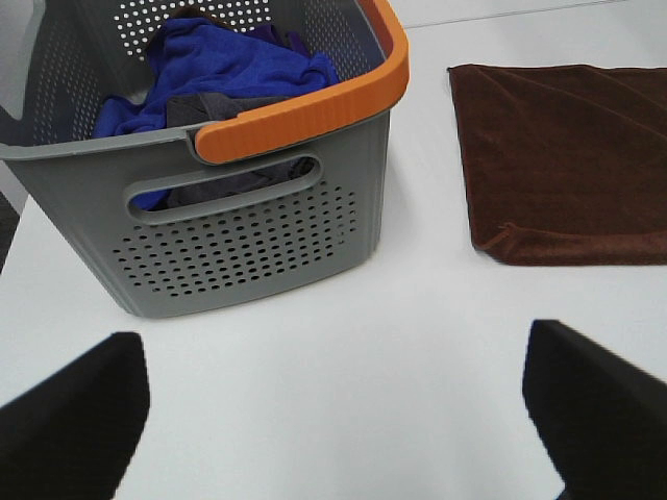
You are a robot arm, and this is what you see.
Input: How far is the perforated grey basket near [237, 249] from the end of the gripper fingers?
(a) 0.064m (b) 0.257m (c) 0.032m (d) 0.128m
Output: (b) 0.257m
